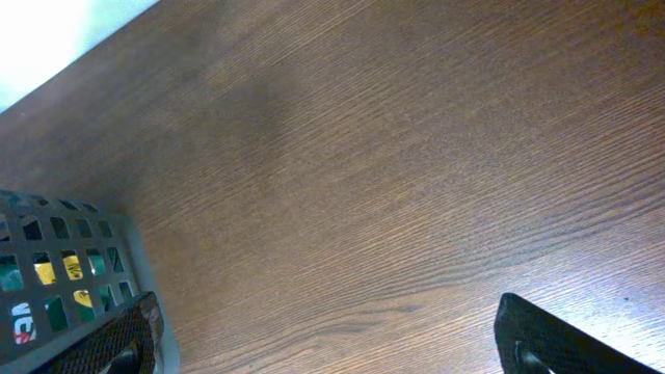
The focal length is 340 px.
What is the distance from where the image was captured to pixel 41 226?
26.7cm

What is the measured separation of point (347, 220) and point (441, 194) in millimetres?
88

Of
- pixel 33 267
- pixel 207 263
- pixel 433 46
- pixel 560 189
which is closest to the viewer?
pixel 33 267

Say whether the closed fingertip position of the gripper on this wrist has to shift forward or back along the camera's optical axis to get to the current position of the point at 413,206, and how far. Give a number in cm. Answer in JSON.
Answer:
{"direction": "forward", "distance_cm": 21.2}

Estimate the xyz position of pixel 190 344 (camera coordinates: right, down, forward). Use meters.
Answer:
(-0.145, 0.166, 0.349)

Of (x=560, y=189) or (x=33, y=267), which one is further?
(x=560, y=189)

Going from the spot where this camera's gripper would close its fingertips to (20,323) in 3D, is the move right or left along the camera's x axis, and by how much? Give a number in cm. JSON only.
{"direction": "left", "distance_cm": 20.5}

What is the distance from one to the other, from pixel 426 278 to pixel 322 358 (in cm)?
12.3

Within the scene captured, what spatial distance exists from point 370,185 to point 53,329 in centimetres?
27.0

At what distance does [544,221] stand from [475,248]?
60mm

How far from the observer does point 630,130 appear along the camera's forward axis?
27.0cm

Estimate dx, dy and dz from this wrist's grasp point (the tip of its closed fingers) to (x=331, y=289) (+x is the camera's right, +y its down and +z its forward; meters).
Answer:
(0.003, 0.063, 0.223)

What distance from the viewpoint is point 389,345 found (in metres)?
0.30

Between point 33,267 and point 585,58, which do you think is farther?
point 585,58

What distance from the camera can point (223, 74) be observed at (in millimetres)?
366

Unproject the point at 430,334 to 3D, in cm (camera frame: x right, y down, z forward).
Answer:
(8.9, 13.0, 29.4)

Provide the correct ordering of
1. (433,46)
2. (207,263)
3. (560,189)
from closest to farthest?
(560,189) → (433,46) → (207,263)

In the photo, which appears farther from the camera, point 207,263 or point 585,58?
point 207,263

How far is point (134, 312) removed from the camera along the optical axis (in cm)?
8.2

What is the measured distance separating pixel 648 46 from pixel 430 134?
0.18 metres

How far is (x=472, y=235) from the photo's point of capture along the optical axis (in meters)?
0.29

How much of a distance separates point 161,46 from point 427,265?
378 millimetres

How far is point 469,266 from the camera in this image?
0.29 meters

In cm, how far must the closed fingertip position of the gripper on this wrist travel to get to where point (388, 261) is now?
22.2

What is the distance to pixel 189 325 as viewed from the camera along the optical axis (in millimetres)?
351

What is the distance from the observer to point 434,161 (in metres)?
0.30

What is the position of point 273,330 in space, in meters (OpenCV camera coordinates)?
(-0.054, 0.142, 0.329)
